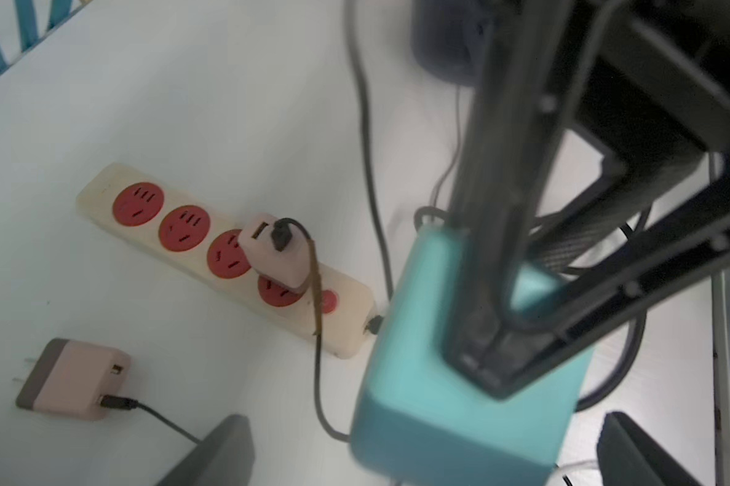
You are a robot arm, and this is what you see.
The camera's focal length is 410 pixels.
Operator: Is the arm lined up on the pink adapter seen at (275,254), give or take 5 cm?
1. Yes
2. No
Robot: 2
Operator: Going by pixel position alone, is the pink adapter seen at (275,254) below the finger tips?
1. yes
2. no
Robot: 2
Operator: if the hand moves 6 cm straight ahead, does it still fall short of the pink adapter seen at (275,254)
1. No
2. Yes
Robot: 2
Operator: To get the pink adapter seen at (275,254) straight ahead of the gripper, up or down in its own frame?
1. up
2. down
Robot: 2
